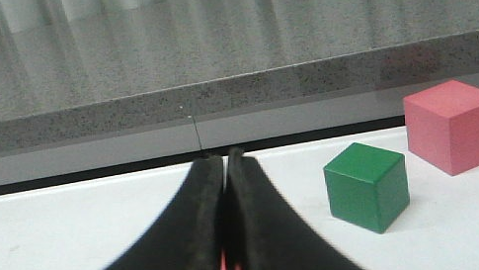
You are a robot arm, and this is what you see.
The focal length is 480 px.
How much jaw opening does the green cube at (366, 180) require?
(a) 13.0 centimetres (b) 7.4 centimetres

(b) 7.4 centimetres

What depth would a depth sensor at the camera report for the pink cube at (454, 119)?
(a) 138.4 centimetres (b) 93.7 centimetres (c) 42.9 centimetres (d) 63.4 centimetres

(c) 42.9 centimetres

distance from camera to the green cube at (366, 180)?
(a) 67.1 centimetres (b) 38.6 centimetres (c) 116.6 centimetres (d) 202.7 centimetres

(b) 38.6 centimetres

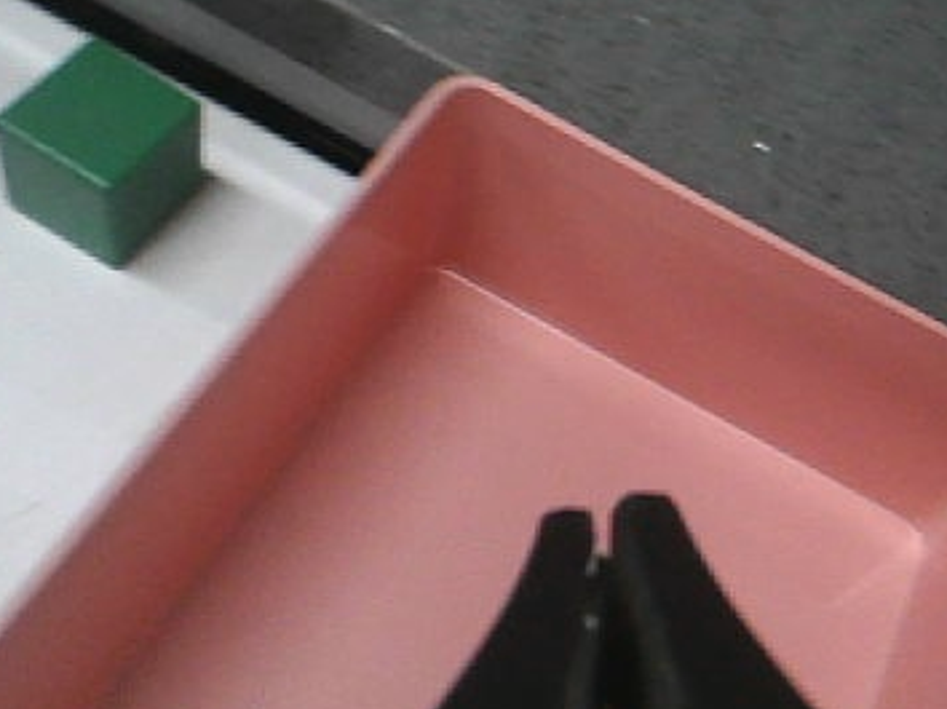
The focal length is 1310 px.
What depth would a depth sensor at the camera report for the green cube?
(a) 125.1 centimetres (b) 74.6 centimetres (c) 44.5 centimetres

(c) 44.5 centimetres

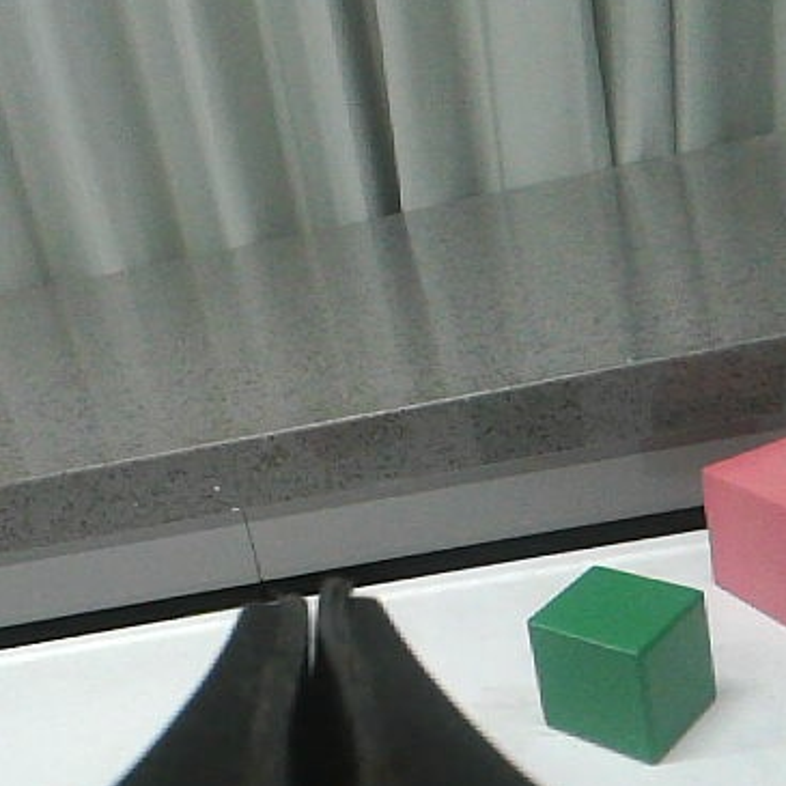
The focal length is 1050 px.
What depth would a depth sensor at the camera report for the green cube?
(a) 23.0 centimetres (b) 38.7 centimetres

(b) 38.7 centimetres

